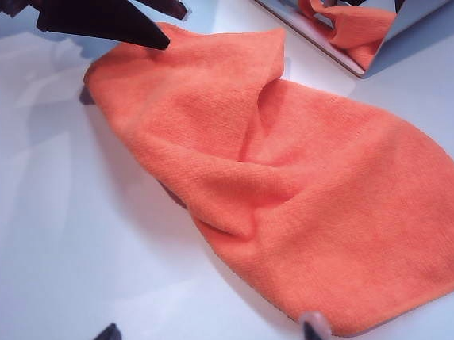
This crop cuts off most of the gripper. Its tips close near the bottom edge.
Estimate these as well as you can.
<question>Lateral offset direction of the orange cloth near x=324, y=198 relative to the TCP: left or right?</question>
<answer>right</answer>
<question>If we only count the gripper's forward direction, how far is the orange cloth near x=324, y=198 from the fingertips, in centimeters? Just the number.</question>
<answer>11.8</answer>
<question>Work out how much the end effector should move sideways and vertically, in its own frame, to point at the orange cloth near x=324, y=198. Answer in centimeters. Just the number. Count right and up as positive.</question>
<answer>[5.2, -3.5]</answer>
